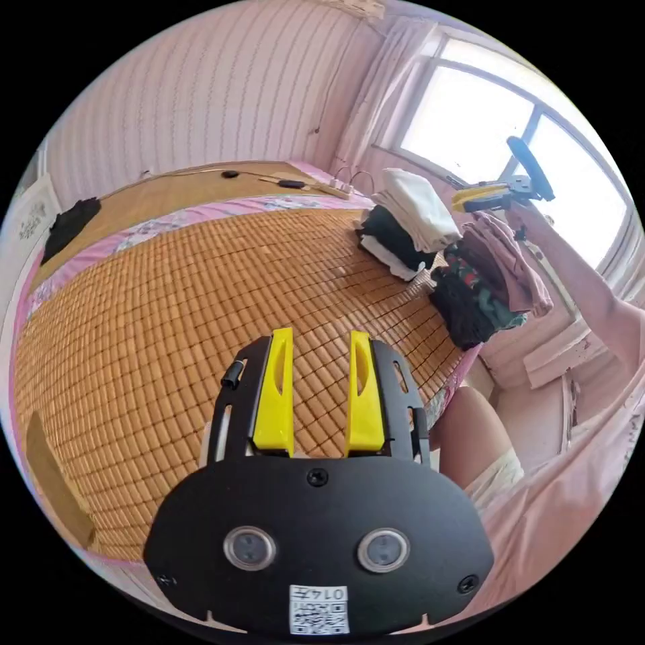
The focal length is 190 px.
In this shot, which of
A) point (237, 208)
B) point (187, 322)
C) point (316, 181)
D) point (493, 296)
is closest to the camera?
point (187, 322)

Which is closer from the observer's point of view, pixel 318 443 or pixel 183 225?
pixel 318 443

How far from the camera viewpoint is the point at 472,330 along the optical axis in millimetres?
500

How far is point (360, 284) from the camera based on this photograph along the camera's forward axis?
0.56m

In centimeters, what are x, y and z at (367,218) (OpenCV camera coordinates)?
(17.1, -44.2, 67.4)

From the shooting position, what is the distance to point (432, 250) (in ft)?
1.73

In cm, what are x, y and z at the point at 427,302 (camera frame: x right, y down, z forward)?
(37.0, -9.3, 62.2)

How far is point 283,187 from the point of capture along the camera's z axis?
92.5 centimetres

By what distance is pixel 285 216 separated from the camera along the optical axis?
0.71 metres

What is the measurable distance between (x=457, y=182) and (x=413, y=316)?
5.396 feet

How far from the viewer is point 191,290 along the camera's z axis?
0.39 metres

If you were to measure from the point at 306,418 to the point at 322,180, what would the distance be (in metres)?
1.59

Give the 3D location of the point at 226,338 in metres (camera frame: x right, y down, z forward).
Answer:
(-0.201, 0.021, 0.352)

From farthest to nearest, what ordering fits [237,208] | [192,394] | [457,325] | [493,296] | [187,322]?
[237,208] > [457,325] > [493,296] > [187,322] > [192,394]

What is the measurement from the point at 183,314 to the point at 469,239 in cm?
85.3

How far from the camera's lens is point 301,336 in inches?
15.96

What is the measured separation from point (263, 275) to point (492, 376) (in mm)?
2185

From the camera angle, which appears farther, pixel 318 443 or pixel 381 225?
pixel 381 225

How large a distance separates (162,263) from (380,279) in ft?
2.26

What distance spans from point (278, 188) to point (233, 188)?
0.847 feet

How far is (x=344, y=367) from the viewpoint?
15.43 inches

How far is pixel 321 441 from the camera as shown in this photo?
0.30 m
